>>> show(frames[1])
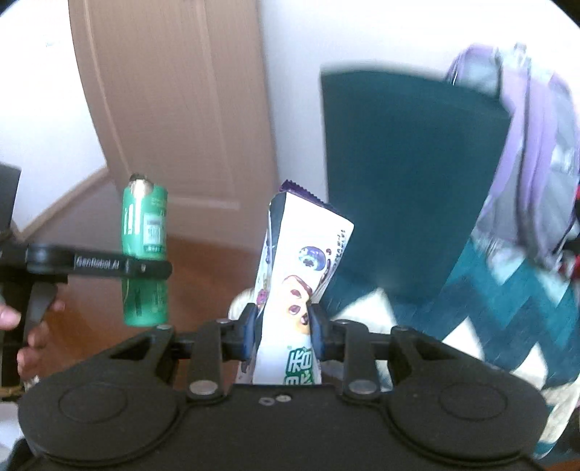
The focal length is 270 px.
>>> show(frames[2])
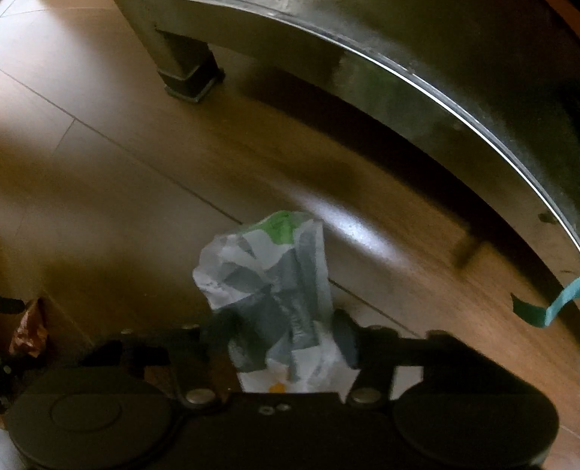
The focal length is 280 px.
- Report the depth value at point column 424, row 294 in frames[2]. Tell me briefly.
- Estimated at 167 mm.
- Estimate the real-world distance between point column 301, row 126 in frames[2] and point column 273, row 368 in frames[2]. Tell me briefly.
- Somewhere around 150 mm.
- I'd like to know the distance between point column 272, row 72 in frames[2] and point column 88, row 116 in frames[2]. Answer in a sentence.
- It's about 161 mm.
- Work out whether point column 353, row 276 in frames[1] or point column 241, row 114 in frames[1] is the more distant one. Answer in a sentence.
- My answer is point column 241, row 114 in frames[1].
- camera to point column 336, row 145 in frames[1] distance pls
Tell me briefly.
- Looks like 291 mm.
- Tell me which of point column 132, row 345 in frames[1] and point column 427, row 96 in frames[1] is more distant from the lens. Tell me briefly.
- Probably point column 427, row 96 in frames[1].
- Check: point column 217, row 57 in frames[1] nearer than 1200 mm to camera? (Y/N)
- Y.
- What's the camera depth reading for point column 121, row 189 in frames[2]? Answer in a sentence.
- I'd estimate 173 mm.
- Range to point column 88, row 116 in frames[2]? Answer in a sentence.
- Its depth is about 180 mm.
